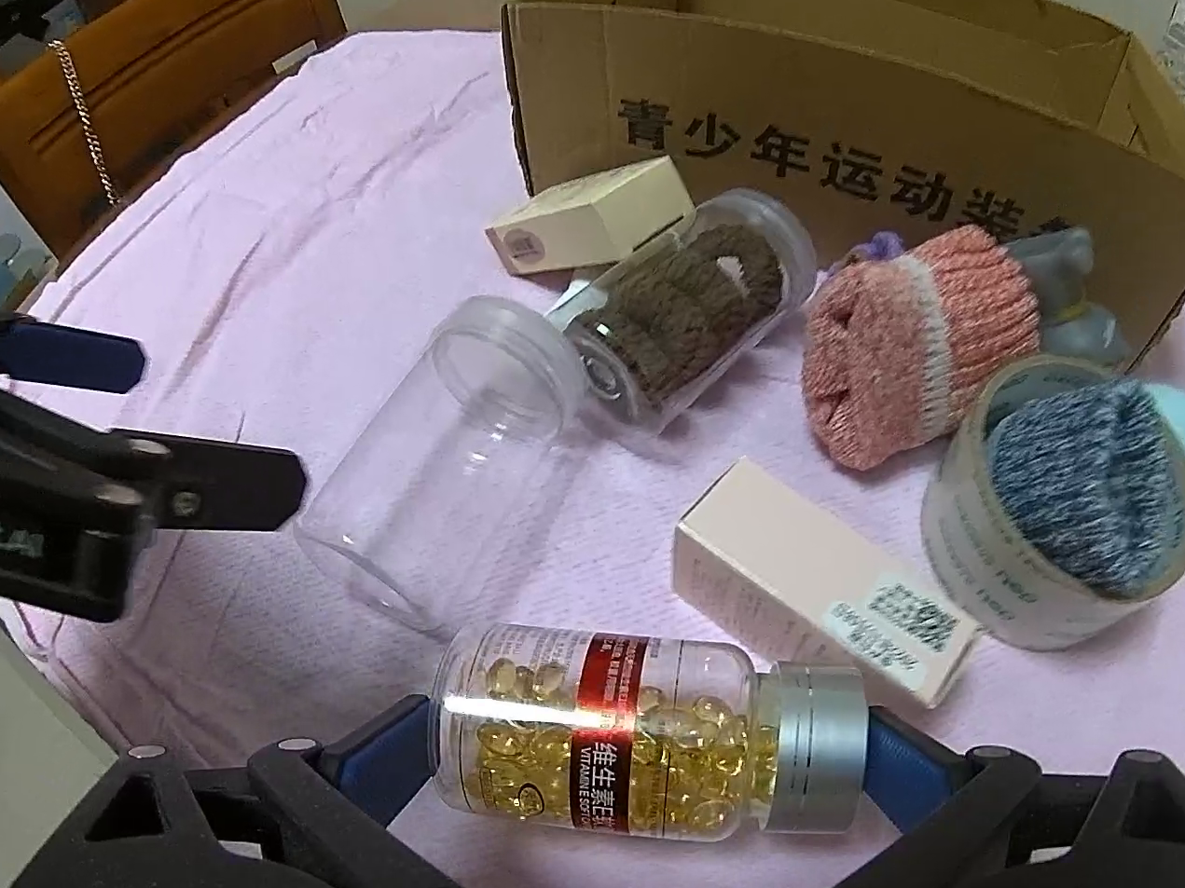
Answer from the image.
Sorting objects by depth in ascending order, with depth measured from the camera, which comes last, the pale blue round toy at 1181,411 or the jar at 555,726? the pale blue round toy
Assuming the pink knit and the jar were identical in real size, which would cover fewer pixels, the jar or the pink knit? the pink knit
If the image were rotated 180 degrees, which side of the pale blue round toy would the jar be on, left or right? right
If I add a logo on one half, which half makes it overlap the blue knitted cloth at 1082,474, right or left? right
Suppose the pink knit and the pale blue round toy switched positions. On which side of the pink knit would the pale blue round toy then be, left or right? left
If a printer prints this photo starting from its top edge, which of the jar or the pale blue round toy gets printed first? the pale blue round toy
